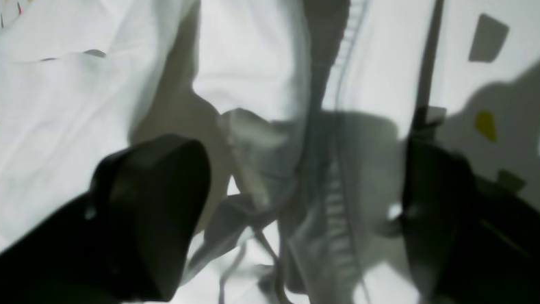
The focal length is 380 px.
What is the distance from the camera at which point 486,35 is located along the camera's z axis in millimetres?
114

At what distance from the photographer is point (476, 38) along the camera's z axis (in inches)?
4.44

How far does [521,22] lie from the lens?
110 mm

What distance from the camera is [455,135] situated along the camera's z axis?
3.98 inches

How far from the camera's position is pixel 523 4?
10.9cm

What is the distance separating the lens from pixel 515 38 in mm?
110
